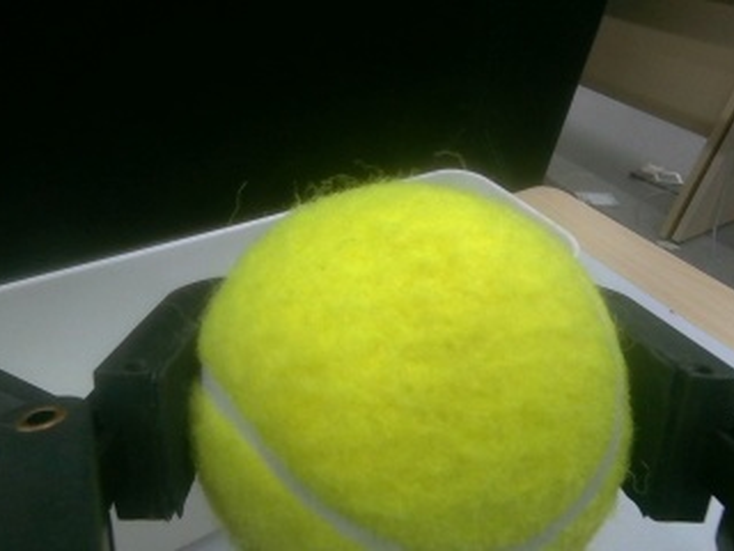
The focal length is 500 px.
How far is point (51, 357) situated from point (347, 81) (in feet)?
3.286

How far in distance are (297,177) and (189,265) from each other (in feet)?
3.312

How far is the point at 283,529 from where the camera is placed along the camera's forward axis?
62 mm

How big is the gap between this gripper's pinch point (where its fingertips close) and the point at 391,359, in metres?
0.055

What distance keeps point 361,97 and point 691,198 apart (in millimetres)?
1077

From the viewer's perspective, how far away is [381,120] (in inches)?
47.77

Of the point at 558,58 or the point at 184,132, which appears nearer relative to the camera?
the point at 184,132

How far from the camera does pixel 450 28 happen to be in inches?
43.03

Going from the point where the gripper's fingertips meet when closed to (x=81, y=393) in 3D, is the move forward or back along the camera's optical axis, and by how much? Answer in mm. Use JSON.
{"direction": "forward", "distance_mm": 120}

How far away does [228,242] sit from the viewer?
23.7 cm

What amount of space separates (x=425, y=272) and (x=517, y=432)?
0.070 ft

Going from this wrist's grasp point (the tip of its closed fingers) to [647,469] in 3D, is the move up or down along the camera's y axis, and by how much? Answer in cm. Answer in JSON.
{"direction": "down", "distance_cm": 2.0}

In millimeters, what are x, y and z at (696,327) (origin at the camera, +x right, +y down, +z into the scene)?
(245, 38, 378)

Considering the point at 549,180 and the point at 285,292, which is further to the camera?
the point at 549,180

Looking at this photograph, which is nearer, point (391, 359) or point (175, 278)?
point (391, 359)

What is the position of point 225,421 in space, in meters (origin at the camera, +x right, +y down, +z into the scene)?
(-0.019, 0.019, 0.066)

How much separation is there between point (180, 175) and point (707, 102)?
144.7cm

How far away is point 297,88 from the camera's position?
1.055 m

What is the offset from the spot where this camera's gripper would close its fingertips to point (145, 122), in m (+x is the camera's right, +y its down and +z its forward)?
(-0.440, -0.309, 0.846)

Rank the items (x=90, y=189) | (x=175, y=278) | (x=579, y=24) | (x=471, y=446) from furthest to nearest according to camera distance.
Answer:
(x=579, y=24) > (x=90, y=189) > (x=175, y=278) > (x=471, y=446)

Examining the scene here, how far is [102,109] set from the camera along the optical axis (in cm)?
90.9

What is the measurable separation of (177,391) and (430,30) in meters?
1.161

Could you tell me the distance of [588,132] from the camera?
2303 millimetres

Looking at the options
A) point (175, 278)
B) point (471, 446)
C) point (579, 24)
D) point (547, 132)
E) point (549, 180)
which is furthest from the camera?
point (549, 180)

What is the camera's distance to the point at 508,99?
1.269 meters

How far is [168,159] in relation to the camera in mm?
1030

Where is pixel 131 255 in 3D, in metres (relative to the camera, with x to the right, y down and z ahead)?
(-0.103, -0.009, 0.214)
